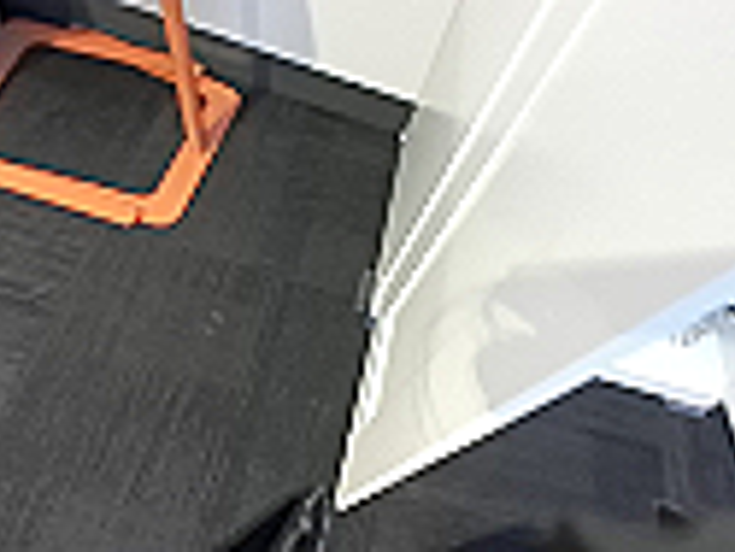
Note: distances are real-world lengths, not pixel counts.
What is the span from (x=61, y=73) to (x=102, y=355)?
2.189ft

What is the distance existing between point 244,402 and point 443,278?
0.474 meters

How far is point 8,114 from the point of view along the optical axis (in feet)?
3.565

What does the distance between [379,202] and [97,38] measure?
0.754 metres

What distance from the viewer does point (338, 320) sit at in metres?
1.049

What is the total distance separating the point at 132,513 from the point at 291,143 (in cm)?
82.7

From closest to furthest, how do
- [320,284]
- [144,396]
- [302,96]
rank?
[144,396] < [320,284] < [302,96]

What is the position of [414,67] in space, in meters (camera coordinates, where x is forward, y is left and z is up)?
(1.196, -0.108, 0.470)

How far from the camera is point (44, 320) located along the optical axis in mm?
912

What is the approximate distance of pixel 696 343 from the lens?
1147 mm

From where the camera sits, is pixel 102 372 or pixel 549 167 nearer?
pixel 549 167

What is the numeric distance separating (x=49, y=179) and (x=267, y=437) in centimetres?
65.1

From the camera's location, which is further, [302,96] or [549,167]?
[302,96]

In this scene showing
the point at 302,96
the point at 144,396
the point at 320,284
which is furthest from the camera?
the point at 302,96

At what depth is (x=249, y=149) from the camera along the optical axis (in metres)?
1.208

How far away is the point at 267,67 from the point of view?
127.4cm

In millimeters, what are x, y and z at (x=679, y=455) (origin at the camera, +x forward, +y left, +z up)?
(1086, -667, -384)

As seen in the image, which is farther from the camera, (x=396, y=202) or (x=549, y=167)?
(x=396, y=202)

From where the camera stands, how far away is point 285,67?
4.149 feet

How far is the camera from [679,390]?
1097 mm

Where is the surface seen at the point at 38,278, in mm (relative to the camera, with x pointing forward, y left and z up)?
(945, 577, -6)

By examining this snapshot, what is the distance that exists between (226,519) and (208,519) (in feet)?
0.087

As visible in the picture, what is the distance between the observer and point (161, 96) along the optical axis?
120.9cm
